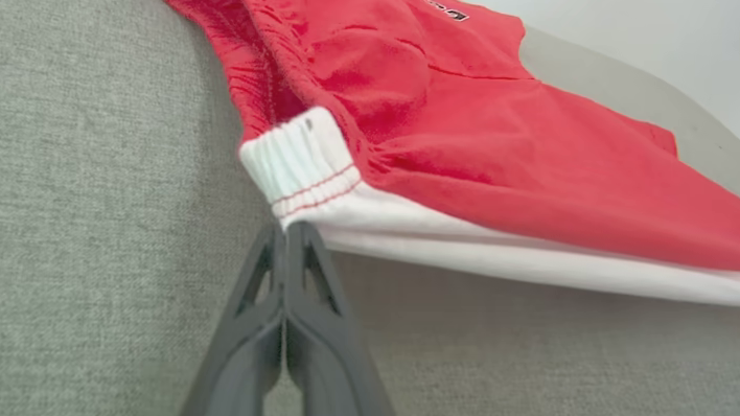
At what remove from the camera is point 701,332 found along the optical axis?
0.828ft

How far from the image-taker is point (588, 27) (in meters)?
0.80

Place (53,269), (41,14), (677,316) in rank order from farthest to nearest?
1. (677,316)
2. (41,14)
3. (53,269)

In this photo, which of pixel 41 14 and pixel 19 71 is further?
pixel 41 14

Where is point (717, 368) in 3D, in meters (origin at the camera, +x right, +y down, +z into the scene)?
(0.143, 0.067, 0.243)

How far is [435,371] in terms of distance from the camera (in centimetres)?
16.2

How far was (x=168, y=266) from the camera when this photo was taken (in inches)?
5.31

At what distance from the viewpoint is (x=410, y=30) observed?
0.742 ft

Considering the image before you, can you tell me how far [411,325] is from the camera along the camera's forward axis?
16.8 cm

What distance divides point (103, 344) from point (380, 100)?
126 millimetres

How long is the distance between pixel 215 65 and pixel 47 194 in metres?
0.09

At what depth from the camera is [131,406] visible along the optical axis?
112 mm

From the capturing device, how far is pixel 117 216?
13.5 centimetres

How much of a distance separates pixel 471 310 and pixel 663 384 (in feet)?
0.28

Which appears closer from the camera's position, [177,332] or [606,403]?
[177,332]

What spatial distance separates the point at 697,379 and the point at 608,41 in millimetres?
719

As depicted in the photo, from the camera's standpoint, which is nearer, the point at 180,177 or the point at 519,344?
the point at 180,177

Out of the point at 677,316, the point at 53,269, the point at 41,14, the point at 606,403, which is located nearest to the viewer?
the point at 53,269

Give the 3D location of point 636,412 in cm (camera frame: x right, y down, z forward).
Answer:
(9.1, 7.1, 19.9)

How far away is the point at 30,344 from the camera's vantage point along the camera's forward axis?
0.11m

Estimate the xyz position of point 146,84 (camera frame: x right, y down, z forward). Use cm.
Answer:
(-7.9, -4.4, 17.0)

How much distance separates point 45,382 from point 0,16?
0.13m

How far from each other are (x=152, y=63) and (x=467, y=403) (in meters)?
0.16
